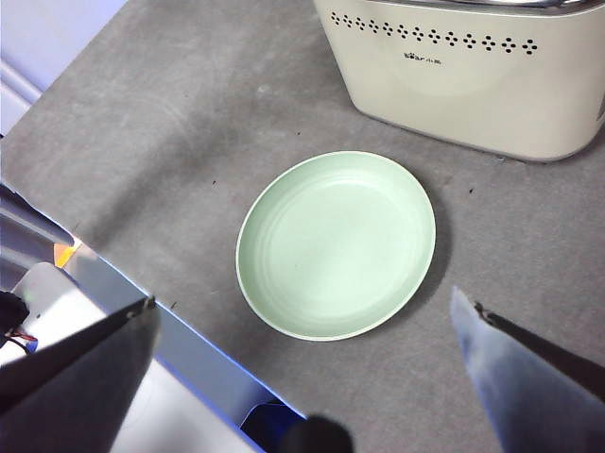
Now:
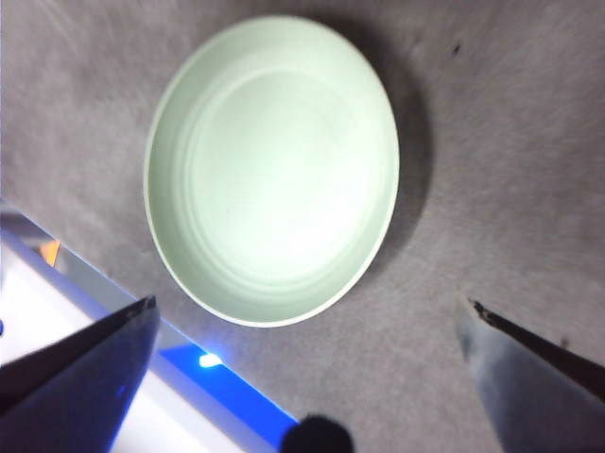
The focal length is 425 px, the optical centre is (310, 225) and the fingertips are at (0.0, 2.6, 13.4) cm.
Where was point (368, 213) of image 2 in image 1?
[406, 273]
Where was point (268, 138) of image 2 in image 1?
[338, 222]
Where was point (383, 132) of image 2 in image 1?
[424, 225]
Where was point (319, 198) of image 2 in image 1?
[369, 263]
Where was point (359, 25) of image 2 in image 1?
[411, 168]
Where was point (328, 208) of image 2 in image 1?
[376, 270]
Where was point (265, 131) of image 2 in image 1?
[336, 217]
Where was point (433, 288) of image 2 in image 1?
[445, 330]
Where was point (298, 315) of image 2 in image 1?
[339, 335]
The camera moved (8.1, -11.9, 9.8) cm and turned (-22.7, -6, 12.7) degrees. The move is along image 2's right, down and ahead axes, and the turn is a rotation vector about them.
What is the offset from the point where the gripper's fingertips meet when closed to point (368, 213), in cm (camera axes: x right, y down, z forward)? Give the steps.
Same point in image 1: (406, 273)
Lens distortion: small
Corrected for the turn = (406, 273) rotated by (22.7, 6, -12.7) degrees = (449, 71)
Shift in y = 71 − 213 = -142 px
Pixels from centre = 71 − 225 = -154 px
Depth = (focal length × move down − pixels from centre × move ahead) / shift = (425 × (-11.9) − (-154) × 9.8) / (-142) = (-5057.5 − (-1509.2)) / (-142) = -3548.3 / (-142) = 25.0 cm
Right of the camera = (x − centre x) × depth / focal length = (368 − 310) × 25.0 / 425 = 3.4 cm
Down from the camera = (y − centre y) × depth / focal length = (213 − 225) × 25.0 / 425 = -0.7 cm
From the fingertips = (right, down, depth) − fingertips = (3.4, -0.7, 25.0) − (0.0, 2.6, 13.4) = (3.4, -3.3, 11.6) cm
Is that point where the fingertips would close? no
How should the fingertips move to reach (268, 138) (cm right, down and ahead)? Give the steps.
Same point in image 1: (338, 222)
Lens distortion: small
Corrected for the turn = (338, 222) rotated by (22.7, 6, -12.7) degrees = (366, 31)
Shift in y = 31 − 138 = -107 px
Pixels from centre = 31 − 225 = -194 px
Depth = (focal length × move down − pixels from centre × move ahead) / shift = (425 × (-11.9) − (-194) × 9.8) / (-107) = (-5057.5 − (-1901.2)) / (-107) = -3156.3 / (-107) = 29.5 cm
Right of the camera = (x − centre x) × depth / focal length = (268 − 310) × 29.5 / 425 = -2.9 cm
Down from the camera = (y − centre y) × depth / focal length = (138 − 225) × 29.5 / 425 = -6.0 cm
From the fingertips = (right, down, depth) − fingertips = (-2.9, -6.0, 29.5) − (0.0, 2.6, 13.4) = (-2.9, -8.6, 16.1) cm
Is that point where the fingertips would close? no
